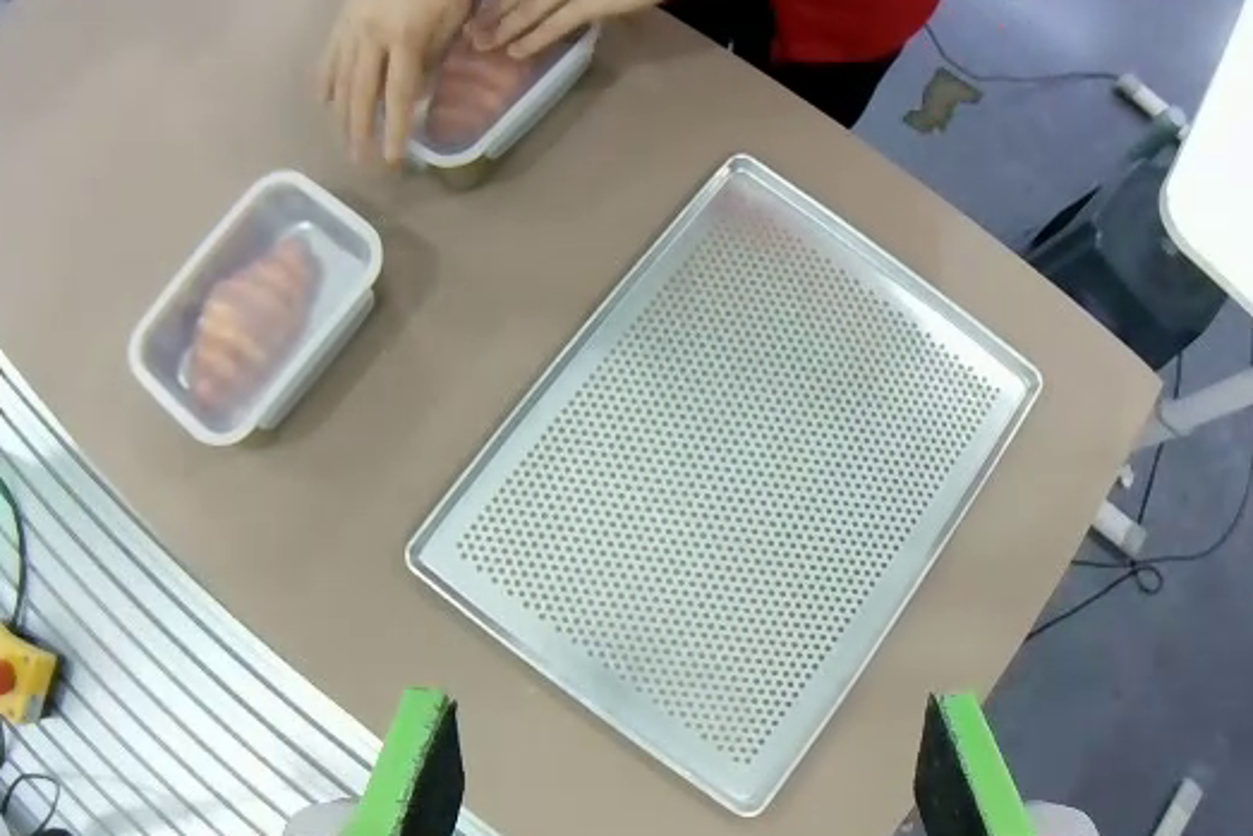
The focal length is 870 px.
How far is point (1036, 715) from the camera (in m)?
1.484
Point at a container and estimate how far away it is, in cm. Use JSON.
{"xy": [269, 300], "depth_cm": 57.9}
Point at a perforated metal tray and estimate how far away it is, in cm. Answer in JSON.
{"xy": [705, 516], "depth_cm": 61.2}
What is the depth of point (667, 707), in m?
0.585
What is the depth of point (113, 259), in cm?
60.5
